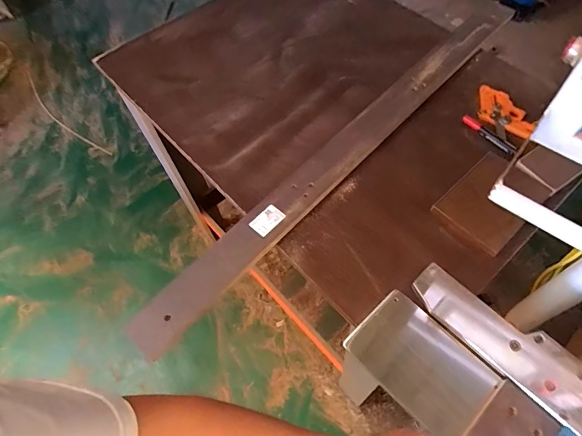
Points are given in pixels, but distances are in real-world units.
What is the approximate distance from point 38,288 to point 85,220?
13.43 inches

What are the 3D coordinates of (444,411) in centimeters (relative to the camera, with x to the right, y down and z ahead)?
(21.8, 27.4, 51.7)

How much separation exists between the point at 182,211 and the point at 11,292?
787 millimetres

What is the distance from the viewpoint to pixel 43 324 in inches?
62.82

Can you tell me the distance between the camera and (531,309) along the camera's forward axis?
0.74 m

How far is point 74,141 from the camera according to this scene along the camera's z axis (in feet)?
6.75

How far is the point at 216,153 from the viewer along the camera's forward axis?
84.5cm

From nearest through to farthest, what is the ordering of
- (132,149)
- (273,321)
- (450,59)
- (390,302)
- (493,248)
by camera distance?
(390,302) < (493,248) < (450,59) < (273,321) < (132,149)

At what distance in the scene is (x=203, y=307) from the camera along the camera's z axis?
2.137ft

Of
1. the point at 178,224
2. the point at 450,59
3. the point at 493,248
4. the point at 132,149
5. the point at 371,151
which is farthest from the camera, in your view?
the point at 132,149

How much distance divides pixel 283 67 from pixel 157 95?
0.30 m

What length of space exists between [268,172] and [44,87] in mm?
2016

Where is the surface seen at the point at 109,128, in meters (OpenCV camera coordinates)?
(-0.911, -0.452, 2.049)

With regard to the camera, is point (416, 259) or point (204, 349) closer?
point (416, 259)

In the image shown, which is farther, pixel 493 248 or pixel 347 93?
pixel 347 93

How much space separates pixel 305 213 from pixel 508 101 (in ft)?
1.74

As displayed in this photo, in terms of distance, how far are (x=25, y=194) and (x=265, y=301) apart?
1.29 m

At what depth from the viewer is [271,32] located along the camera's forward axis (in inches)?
39.84

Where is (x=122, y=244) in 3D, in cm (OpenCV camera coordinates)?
(-72.4, 11.8, 171.6)

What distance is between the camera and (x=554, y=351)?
536mm

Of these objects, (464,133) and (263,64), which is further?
(263,64)

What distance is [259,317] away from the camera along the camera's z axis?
59.42 inches

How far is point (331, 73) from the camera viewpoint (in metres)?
0.93
